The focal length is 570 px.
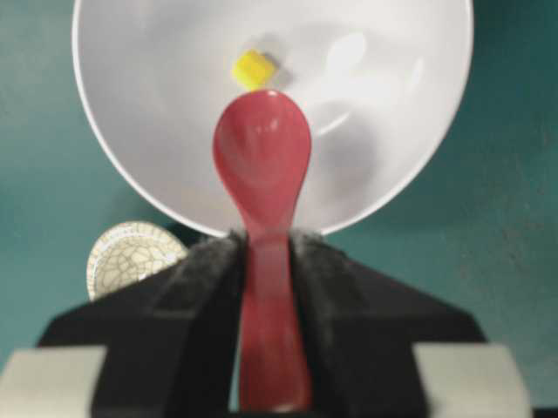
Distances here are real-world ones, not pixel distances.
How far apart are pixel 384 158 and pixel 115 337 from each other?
0.149 meters

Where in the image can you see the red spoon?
[263,165]

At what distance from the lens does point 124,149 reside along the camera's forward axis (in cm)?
22.4

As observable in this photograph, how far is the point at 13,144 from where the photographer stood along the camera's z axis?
291 mm

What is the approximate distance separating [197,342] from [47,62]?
0.235m

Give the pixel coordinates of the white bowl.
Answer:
(156, 165)

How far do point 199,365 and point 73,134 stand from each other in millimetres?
224

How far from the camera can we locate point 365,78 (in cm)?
23.3

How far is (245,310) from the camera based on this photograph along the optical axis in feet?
0.421

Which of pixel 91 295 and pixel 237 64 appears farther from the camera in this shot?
pixel 91 295

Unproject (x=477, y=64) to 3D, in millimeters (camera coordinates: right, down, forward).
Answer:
(85, -65, 241)

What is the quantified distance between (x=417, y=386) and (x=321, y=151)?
0.556ft

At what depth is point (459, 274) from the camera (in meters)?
0.263

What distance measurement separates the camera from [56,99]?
28.0 cm

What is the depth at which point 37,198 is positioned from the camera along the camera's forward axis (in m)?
0.297

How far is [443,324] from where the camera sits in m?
0.084

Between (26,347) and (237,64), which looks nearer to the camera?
(237,64)

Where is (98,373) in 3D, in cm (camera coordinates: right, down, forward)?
(-2.2, 2.0, 7.1)

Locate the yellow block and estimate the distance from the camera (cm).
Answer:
(253, 68), 23.3 cm

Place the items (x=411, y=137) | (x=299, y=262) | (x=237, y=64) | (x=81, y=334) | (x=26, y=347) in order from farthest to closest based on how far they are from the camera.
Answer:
(x=26, y=347) > (x=237, y=64) > (x=411, y=137) > (x=299, y=262) > (x=81, y=334)
